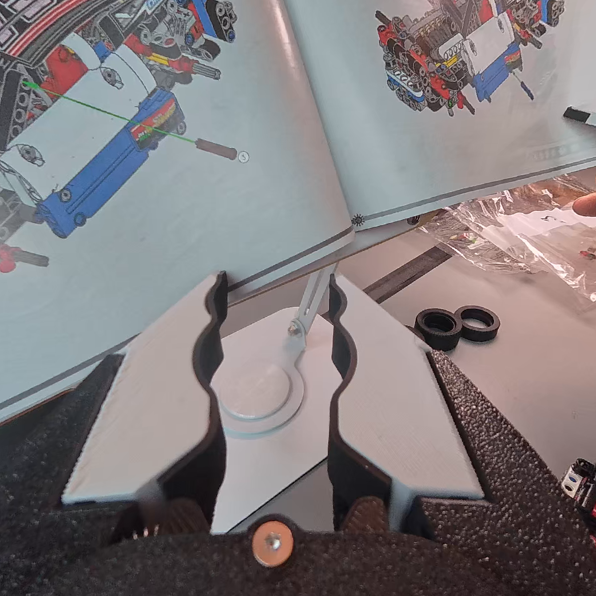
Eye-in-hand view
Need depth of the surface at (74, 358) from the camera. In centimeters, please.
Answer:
Roughly 12.8 cm.
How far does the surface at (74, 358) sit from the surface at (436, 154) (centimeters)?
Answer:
Roughly 20.2 cm.
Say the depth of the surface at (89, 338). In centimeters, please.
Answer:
Roughly 12.9 cm.
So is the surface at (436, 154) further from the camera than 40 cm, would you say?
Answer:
No.
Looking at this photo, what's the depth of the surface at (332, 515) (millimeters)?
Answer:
Roughly 236 mm.
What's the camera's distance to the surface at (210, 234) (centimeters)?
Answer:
Roughly 14.2 cm.
